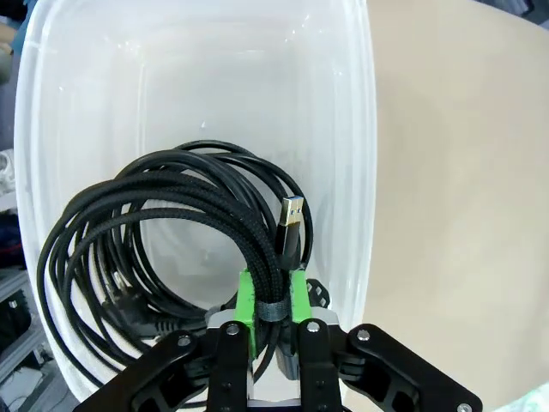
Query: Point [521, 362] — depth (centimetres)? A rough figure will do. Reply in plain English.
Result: I'd say 34 centimeters.
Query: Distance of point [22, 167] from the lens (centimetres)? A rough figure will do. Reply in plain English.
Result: Roughly 15 centimeters from the viewpoint.
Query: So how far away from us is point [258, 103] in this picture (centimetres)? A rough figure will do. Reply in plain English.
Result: It's about 25 centimeters away.
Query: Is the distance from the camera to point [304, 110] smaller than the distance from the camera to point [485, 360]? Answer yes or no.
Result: Yes
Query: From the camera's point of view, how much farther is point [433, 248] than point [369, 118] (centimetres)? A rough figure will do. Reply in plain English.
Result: Point [433, 248] is farther by 14 centimeters.
